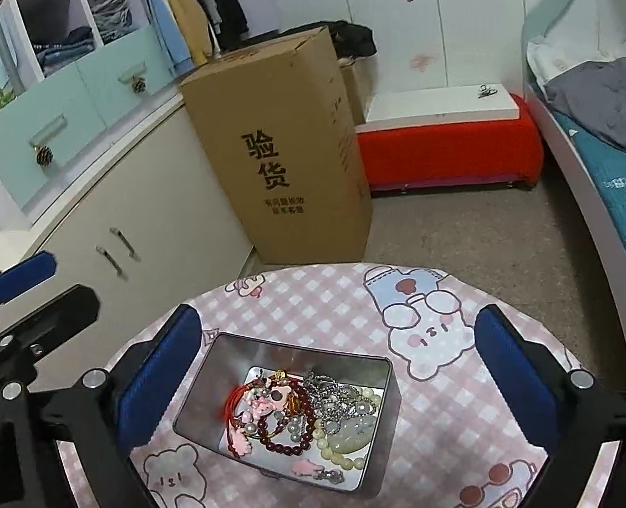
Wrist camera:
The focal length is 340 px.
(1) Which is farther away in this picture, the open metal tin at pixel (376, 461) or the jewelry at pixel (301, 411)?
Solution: The jewelry.
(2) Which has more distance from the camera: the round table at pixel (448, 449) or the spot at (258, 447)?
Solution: The spot at (258, 447).
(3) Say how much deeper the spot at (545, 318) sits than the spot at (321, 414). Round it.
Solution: Roughly 65 cm.
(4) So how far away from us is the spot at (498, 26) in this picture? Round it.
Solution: Roughly 107 cm.
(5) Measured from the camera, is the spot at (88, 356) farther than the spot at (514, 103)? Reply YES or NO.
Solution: NO.
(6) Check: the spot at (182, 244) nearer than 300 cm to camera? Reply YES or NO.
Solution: YES.
